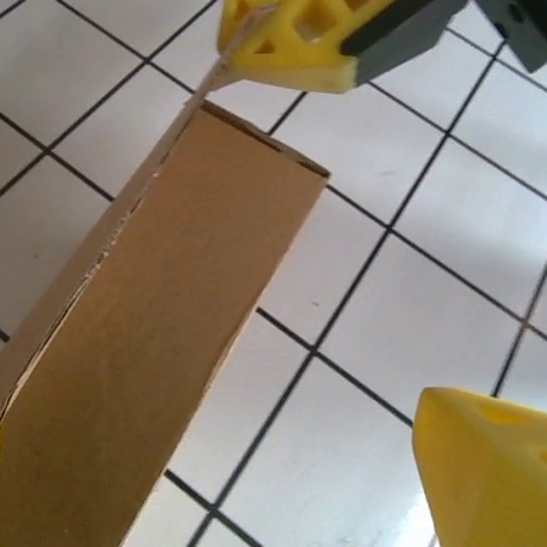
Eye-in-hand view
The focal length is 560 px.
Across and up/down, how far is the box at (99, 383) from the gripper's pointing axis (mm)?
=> 27 mm left / 34 mm down
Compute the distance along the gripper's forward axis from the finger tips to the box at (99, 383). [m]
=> 0.04 m
